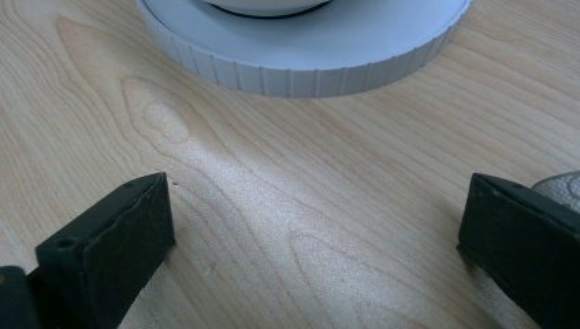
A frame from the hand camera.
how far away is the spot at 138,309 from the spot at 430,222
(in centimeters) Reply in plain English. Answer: Taking depth into account, the spot at 430,222 and the spot at 138,309 are 9.3 cm apart.
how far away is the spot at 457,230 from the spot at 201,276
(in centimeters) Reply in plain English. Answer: Taking depth into account, the spot at 201,276 and the spot at 457,230 are 8.2 cm apart.
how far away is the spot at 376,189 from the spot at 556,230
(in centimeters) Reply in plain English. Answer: Taking depth into account, the spot at 556,230 and the spot at 376,189 are 4.9 cm apart.
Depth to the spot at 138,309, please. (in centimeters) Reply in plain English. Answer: The z-distance from the camera to the spot at 138,309 is 8.6 cm.
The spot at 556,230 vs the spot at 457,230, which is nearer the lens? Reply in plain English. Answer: Of the spot at 556,230 and the spot at 457,230, the one in front from the camera's view is the spot at 556,230.
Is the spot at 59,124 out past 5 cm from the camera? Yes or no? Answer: Yes
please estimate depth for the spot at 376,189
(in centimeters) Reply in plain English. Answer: The depth at the spot at 376,189 is 10.2 cm.
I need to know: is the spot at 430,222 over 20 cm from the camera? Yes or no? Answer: No
